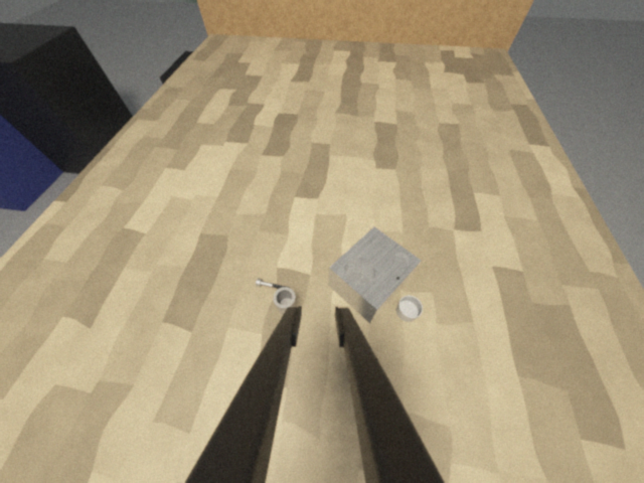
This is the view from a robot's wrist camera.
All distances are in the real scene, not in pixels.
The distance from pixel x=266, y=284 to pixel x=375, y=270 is 18.1 cm.
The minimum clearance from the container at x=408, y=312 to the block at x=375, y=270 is 1.2 cm.
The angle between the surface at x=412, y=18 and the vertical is 0°.
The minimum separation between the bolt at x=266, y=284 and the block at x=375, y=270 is 6.4 cm.
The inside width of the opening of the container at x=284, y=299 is 2.4 cm.
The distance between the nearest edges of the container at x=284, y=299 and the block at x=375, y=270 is 6.0 cm.
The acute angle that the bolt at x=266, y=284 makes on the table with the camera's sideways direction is 13°.
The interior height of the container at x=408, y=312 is 1.8 cm.
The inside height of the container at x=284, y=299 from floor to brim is 3.4 cm.
